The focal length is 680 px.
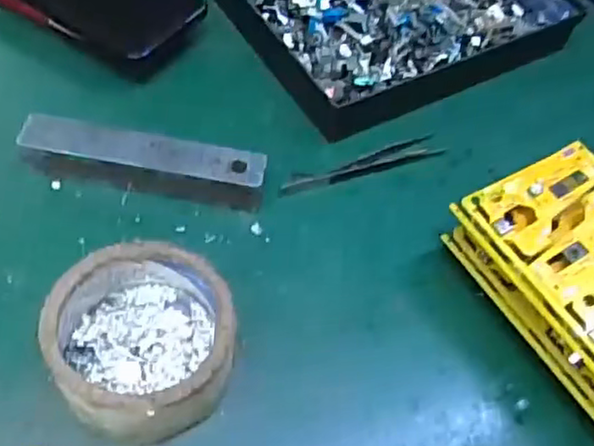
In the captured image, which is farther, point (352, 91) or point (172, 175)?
point (352, 91)

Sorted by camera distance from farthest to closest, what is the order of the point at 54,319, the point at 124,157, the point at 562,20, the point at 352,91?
the point at 562,20 > the point at 352,91 > the point at 124,157 > the point at 54,319

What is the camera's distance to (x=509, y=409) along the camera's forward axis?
1.146ft

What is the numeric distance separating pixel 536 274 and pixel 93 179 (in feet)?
0.834

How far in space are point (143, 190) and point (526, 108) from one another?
0.274 m

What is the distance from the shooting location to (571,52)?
51.0 cm

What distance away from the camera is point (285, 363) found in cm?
35.3

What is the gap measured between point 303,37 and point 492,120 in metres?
0.145

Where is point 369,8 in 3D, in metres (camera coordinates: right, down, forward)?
(0.050, -0.150, 0.474)

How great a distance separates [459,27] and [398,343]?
242mm

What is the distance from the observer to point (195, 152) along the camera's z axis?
392mm

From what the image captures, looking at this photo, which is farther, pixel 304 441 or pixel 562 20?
pixel 562 20

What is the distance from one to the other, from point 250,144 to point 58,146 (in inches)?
4.58

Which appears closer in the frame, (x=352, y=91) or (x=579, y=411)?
(x=579, y=411)

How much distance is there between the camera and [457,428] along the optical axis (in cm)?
34.2

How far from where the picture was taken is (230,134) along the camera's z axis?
1.448 ft

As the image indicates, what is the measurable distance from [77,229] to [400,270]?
18.4 cm

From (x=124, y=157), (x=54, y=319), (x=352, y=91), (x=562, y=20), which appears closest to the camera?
(x=54, y=319)

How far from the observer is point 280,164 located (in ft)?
1.391

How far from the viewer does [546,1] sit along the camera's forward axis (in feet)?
1.681

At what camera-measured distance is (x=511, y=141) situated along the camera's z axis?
460 mm

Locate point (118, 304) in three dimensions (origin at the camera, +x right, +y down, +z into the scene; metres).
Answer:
(-0.092, 0.042, 0.352)

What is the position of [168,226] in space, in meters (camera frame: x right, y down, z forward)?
(-0.074, 0.002, 0.393)
